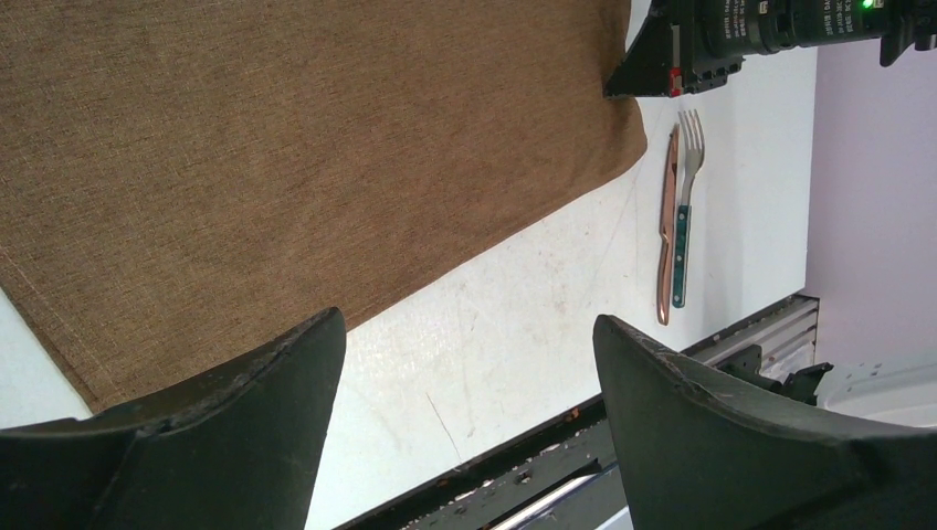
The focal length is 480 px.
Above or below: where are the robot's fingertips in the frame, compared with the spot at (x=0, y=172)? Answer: In the frame, the robot's fingertips are below the spot at (x=0, y=172).
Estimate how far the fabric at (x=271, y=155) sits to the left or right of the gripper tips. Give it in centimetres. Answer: Roughly 11.5 cm to the left.
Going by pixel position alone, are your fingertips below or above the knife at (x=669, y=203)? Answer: In the shot, the fingertips are below the knife at (x=669, y=203).
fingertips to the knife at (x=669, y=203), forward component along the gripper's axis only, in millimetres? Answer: Approximately 297 mm.
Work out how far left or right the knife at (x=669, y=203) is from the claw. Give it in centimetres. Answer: 21.7 cm to the right to line up with the knife at (x=669, y=203).
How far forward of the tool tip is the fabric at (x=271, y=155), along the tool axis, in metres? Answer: Around 0.147 m forward.
